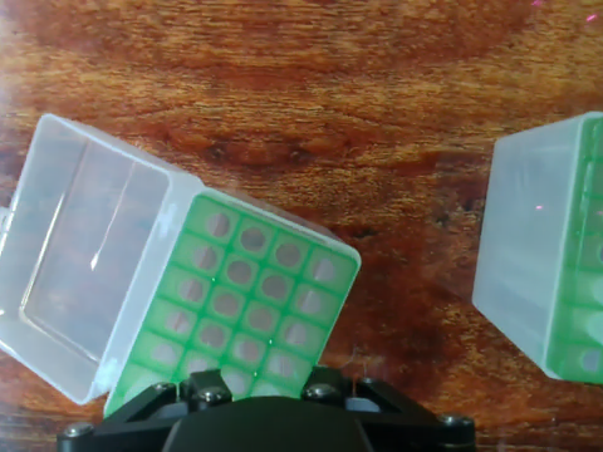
In the depth comparison of pixel x=354, y=47 and pixel x=279, y=318, the closer one is pixel x=279, y=318.
In the depth comparison of pixel x=133, y=42 and pixel x=127, y=360, the closer one is pixel x=127, y=360.
As for pixel x=210, y=79 and pixel x=156, y=305, the farther away is pixel x=210, y=79.
